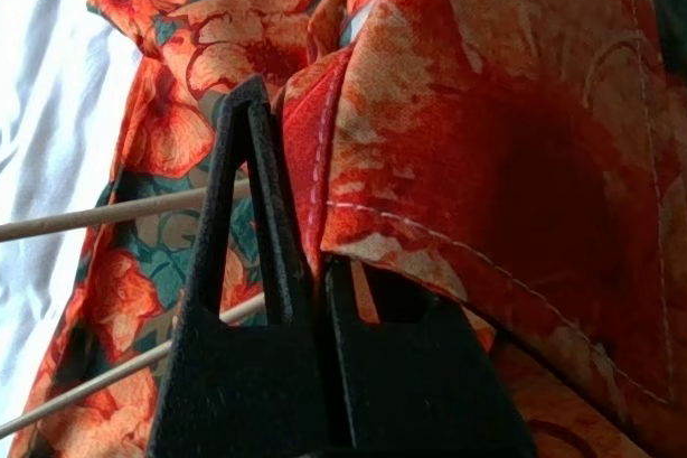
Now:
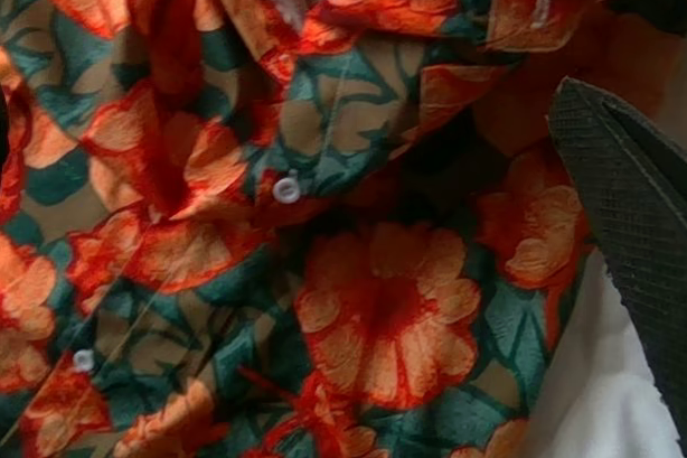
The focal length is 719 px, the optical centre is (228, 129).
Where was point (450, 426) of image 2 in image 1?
out of view
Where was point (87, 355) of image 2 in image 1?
out of view
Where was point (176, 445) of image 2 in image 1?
out of view
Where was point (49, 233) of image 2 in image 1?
out of view
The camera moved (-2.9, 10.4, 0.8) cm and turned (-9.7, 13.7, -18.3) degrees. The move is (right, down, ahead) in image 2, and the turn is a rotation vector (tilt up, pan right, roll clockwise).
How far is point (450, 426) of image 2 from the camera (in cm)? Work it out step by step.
Same point in image 1: out of view, so can't triangulate
Depth ~ 36.5 cm
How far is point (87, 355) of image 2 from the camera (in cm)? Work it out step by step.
Same point in image 1: out of view, so can't triangulate
Depth ~ 40.3 cm
